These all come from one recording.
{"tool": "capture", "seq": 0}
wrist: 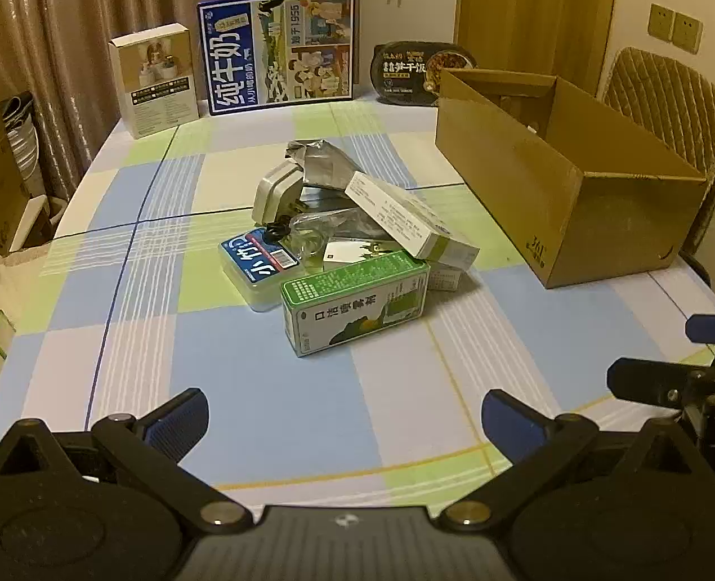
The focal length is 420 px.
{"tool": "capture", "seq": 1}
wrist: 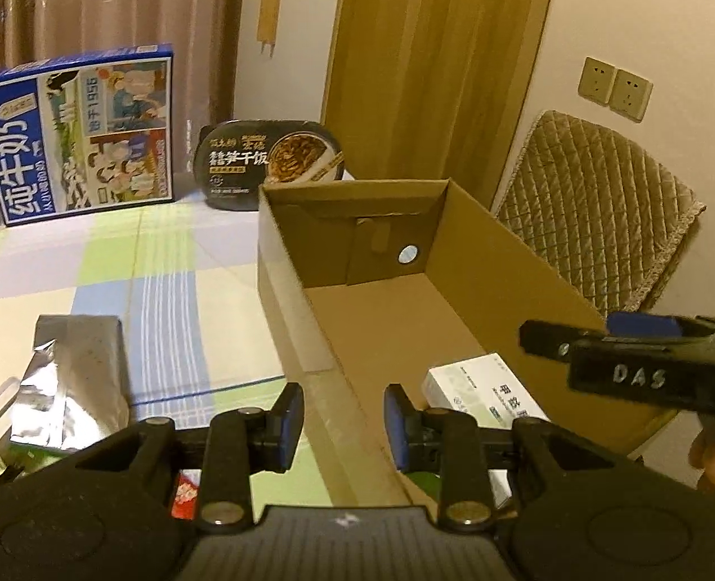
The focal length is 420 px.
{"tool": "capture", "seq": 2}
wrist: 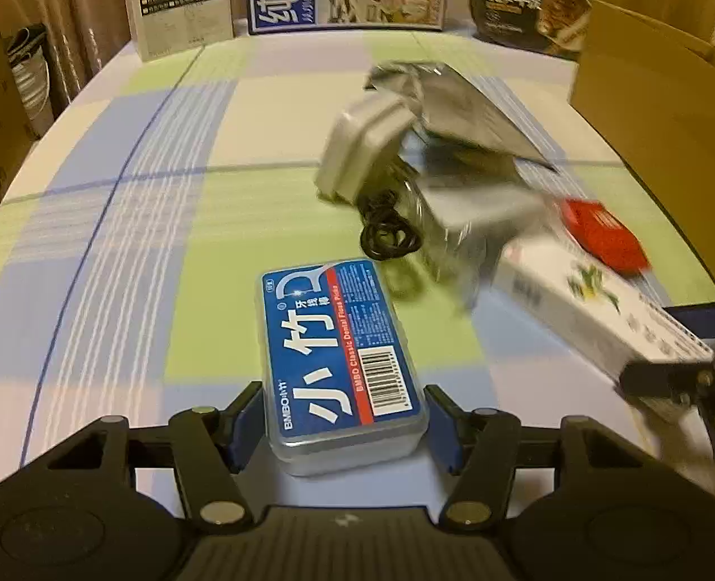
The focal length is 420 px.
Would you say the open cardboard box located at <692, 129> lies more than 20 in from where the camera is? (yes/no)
No

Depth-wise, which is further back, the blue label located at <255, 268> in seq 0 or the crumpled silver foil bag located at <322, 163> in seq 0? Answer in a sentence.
From the camera's viewpoint, the farther of the blue label located at <255, 268> in seq 0 and the crumpled silver foil bag located at <322, 163> in seq 0 is the crumpled silver foil bag.

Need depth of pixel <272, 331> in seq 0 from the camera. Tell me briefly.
The scene depth at pixel <272, 331> in seq 0 is 13.5 in.

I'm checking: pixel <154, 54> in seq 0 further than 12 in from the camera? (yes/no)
Yes

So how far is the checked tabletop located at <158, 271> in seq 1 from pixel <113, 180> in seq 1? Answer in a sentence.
As the crow flies, the checked tabletop located at <158, 271> in seq 1 to pixel <113, 180> in seq 1 is 6.9 in.

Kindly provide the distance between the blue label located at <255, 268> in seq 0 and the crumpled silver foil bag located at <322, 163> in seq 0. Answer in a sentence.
A string stretched from the blue label located at <255, 268> in seq 0 to the crumpled silver foil bag located at <322, 163> in seq 0 would measure 5.8 in.

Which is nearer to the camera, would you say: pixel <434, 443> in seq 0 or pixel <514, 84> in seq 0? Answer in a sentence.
Of pixel <434, 443> in seq 0 and pixel <514, 84> in seq 0, the lower depth value goes to pixel <434, 443> in seq 0.

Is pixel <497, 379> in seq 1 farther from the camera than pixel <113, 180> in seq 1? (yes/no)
No

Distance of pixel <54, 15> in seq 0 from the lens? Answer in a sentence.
The range from the camera to pixel <54, 15> in seq 0 is 38.7 in.

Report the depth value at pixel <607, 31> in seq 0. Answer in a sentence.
From the lens, pixel <607, 31> in seq 0 is about 33.2 in away.

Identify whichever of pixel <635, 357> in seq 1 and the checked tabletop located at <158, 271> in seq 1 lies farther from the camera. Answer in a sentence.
Between pixel <635, 357> in seq 1 and the checked tabletop located at <158, 271> in seq 1, the greater distance from the camera belongs to the checked tabletop located at <158, 271> in seq 1.

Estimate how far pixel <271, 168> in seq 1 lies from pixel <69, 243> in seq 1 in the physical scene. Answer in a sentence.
The estimated distance from pixel <271, 168> in seq 1 to pixel <69, 243> in seq 1 is 11.5 in.

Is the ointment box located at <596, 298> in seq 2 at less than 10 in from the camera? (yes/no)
Yes

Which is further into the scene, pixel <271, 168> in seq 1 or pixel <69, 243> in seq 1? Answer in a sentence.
Of pixel <271, 168> in seq 1 and pixel <69, 243> in seq 1, the more distant from the viewpoint is pixel <271, 168> in seq 1.

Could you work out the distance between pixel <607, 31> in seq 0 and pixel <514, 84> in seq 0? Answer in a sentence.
The Euclidean distance from pixel <607, 31> in seq 0 to pixel <514, 84> in seq 0 measures 26.5 in.

